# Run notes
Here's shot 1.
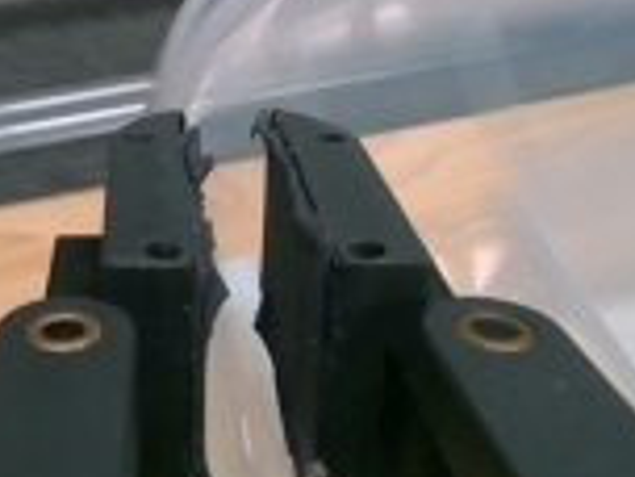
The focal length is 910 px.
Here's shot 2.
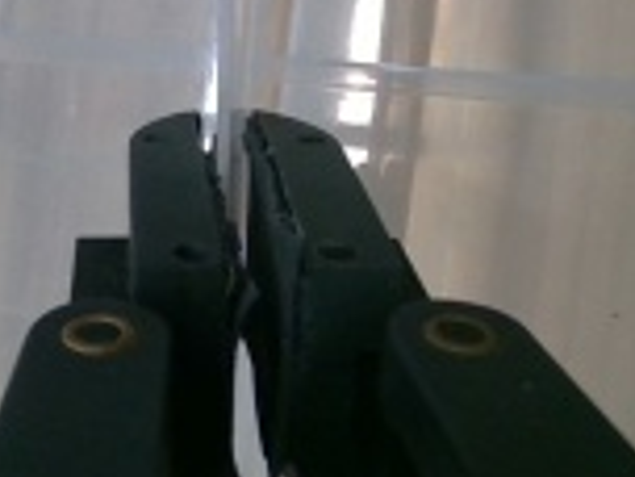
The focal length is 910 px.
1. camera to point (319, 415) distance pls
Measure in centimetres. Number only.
8.8
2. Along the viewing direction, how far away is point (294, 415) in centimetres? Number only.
8.8
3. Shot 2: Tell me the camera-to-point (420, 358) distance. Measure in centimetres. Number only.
7.6
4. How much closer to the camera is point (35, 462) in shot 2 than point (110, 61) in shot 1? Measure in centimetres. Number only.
118.0
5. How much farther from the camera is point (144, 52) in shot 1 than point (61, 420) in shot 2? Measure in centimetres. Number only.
119.8
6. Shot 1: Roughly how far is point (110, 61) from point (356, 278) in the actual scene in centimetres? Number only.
121.9
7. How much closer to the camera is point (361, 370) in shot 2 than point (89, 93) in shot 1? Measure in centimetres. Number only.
109.7
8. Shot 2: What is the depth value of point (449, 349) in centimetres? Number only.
7.8
